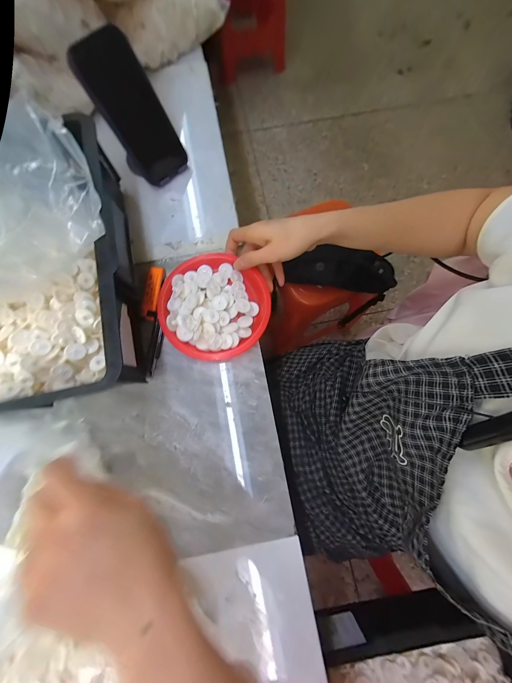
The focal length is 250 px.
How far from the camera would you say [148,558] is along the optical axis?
0.559 ft

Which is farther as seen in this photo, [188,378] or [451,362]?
[188,378]

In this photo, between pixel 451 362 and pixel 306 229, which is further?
pixel 306 229

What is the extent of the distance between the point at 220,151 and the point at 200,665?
0.581 m

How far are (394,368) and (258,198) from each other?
1.292 metres

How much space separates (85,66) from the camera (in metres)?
0.294

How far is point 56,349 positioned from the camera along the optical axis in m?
0.302

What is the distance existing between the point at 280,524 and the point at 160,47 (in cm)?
76.9

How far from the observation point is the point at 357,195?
134.3cm

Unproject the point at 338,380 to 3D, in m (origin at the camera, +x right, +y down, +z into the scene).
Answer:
(0.131, 0.062, 0.391)

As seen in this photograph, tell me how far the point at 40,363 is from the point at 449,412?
42.9 centimetres

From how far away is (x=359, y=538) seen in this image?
0.393 meters

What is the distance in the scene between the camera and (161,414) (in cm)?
33.2

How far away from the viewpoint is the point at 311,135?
1.358 m

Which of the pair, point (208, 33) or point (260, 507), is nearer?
point (260, 507)

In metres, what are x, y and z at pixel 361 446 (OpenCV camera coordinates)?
(0.140, 0.138, 0.325)

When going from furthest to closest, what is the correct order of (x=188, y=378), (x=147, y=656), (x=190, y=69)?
1. (x=190, y=69)
2. (x=188, y=378)
3. (x=147, y=656)

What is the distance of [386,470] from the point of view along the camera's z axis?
31.1cm

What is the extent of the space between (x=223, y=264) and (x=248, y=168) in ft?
4.149

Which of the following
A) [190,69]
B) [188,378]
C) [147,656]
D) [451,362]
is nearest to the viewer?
[147,656]

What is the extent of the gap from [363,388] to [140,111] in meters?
0.468

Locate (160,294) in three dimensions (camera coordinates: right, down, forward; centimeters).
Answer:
(-13.7, -6.7, 35.1)

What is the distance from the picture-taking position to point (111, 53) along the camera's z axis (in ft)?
0.979
